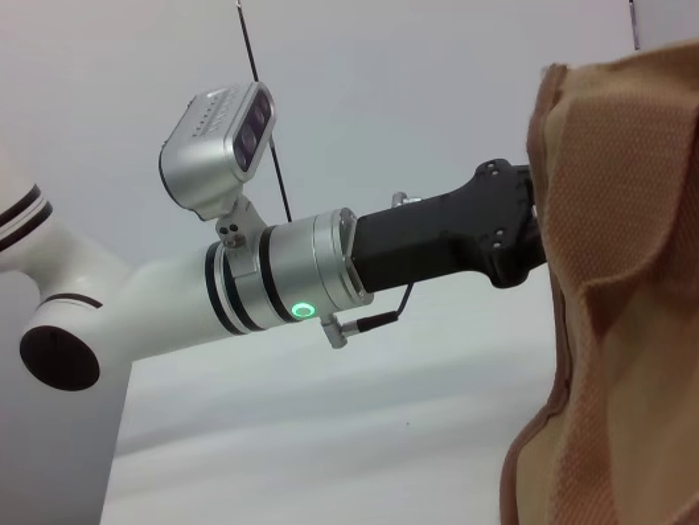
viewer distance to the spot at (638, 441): 269 mm
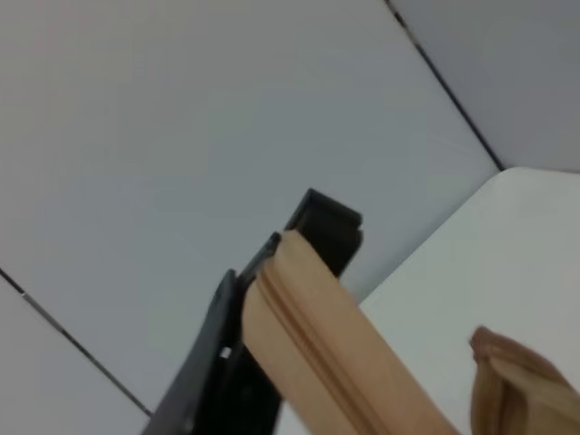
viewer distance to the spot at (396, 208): 788 mm
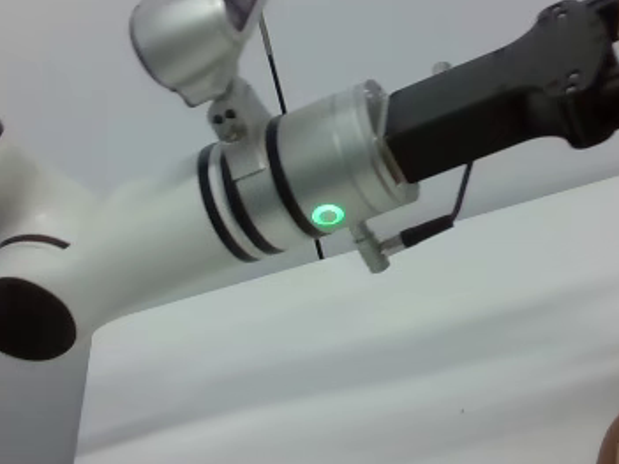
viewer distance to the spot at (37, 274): 561 mm
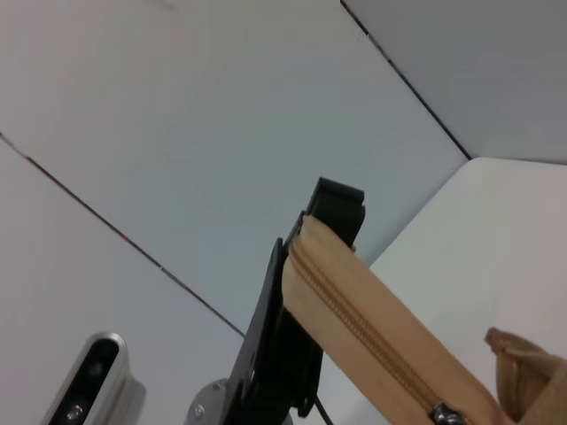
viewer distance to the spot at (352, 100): 718 mm
